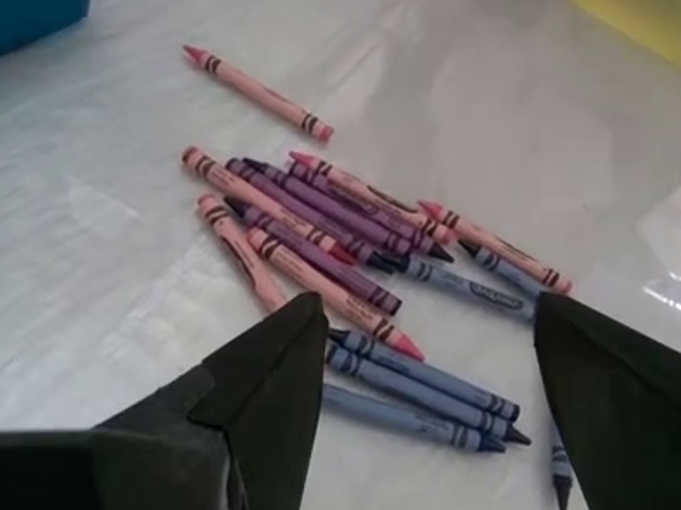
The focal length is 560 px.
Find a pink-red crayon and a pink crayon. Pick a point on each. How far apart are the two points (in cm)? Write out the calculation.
Pink-red crayon: at (210, 63), depth: about 29.6 cm
Pink crayon: at (279, 255), depth: about 23.3 cm
Offset across the image: about 10.9 cm
Depth offset = 29.6 - 23.3 = 6.3 cm
Straight-line distance = sqrt(offset across the image^2 + depth offset^2) = sqrt(10.9^2 + 6.3^2) = 12.6 cm
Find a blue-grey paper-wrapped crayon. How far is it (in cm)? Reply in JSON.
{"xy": [356, 341], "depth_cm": 22.1}
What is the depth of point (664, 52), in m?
0.53
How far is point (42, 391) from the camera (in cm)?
18.1
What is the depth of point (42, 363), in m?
0.19
